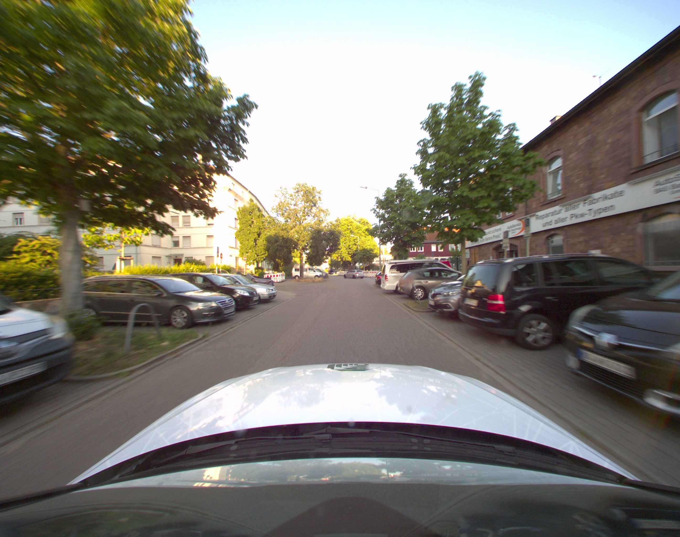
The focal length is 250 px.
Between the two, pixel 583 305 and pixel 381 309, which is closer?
pixel 583 305

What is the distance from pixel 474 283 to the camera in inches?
203

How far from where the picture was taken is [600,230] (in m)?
10.2

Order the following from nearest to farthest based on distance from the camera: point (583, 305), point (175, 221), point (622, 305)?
1. point (622, 305)
2. point (583, 305)
3. point (175, 221)

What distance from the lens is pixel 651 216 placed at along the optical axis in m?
8.45

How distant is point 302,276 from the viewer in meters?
35.3

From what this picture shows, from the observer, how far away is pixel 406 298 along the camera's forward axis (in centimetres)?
1238

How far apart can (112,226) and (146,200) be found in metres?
1.67

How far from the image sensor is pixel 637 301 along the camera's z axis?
2.90 m

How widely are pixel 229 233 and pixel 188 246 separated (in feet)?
20.2

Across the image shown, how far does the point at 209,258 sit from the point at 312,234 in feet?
55.7

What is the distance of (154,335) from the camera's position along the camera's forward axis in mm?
5744

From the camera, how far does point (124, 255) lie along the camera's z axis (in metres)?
32.2

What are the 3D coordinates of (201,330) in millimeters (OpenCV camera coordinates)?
(-3881, 1701, 6868)

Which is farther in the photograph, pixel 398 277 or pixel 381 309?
pixel 398 277

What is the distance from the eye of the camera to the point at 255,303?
10.3 metres

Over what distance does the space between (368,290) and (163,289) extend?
12.7m

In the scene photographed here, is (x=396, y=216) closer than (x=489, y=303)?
No

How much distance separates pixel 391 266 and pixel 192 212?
10214 millimetres

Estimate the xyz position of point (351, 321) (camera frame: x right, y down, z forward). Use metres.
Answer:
(0.21, 1.56, 7.45)

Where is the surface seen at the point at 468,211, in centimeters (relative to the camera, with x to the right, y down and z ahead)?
(442, -197, 909)

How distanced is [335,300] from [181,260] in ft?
112

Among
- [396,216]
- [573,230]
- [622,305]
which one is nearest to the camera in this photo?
[622,305]
